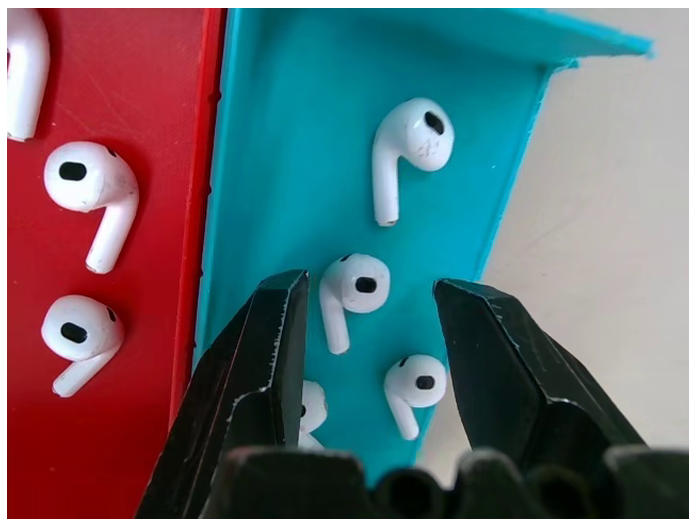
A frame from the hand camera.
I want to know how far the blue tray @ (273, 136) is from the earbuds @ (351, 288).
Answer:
1.6 in
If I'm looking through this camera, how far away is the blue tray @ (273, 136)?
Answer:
3.8 in
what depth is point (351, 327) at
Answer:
4.7 in
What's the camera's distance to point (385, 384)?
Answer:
4.9 in
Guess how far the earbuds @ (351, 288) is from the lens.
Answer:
4.2 in
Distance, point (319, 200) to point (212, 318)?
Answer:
1.6 in
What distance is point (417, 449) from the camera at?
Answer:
5.4 in
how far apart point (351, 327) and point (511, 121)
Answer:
2.7 in
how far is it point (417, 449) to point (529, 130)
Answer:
4.0 in
